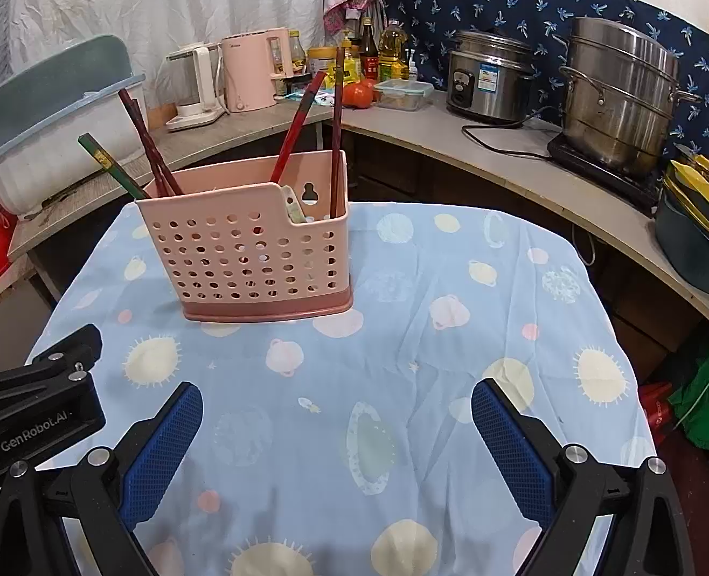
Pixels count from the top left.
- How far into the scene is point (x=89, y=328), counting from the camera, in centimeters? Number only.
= 13.1
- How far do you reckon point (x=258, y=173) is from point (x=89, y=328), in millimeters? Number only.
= 212
